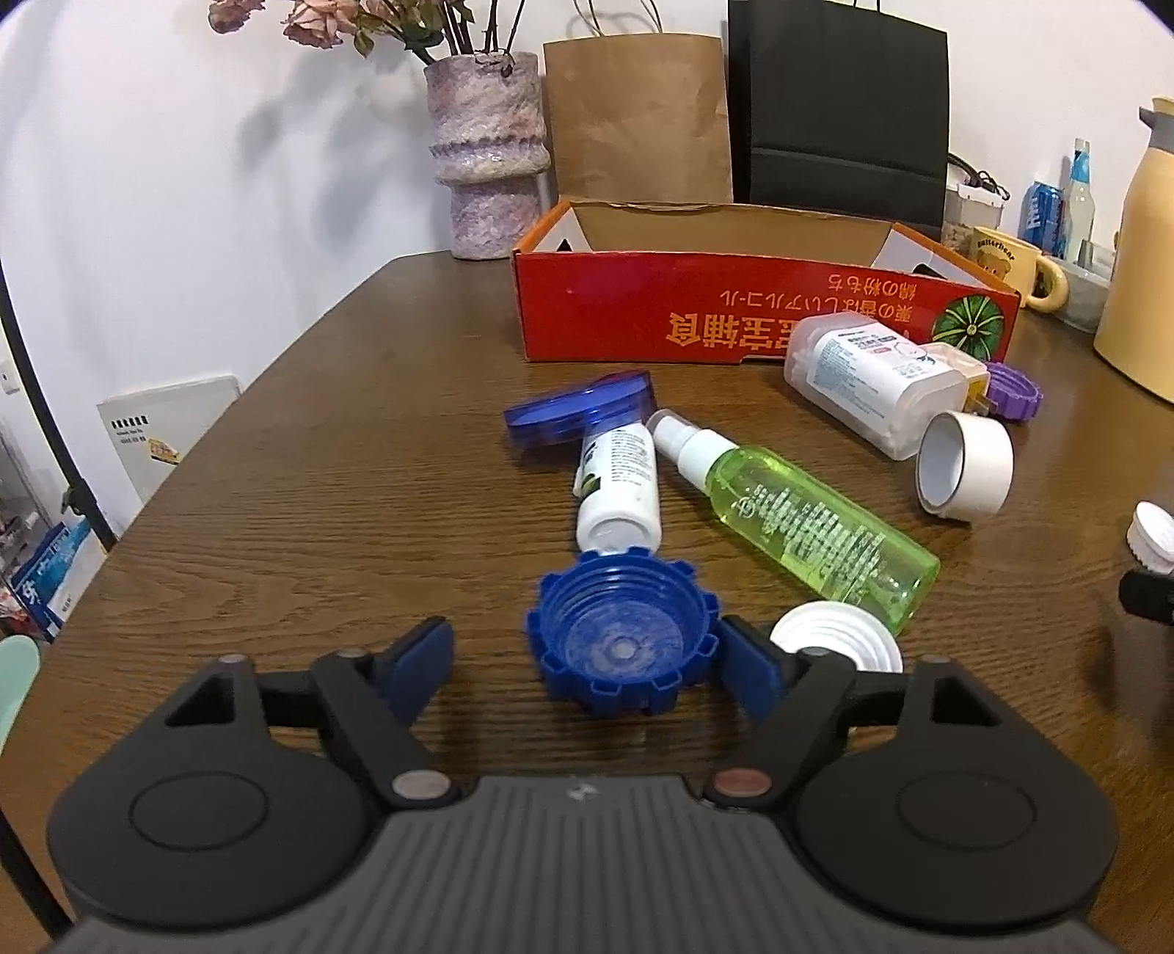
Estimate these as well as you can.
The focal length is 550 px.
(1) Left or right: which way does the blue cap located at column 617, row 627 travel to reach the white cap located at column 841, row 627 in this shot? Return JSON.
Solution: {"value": "right"}
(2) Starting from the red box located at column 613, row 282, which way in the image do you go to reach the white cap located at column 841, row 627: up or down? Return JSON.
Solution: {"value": "down"}
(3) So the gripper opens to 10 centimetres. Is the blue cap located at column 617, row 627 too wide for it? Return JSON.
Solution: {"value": false}
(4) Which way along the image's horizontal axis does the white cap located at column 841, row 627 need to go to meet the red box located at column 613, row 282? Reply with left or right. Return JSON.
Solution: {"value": "left"}
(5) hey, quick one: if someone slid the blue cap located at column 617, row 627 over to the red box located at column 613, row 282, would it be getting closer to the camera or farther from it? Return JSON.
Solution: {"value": "farther"}
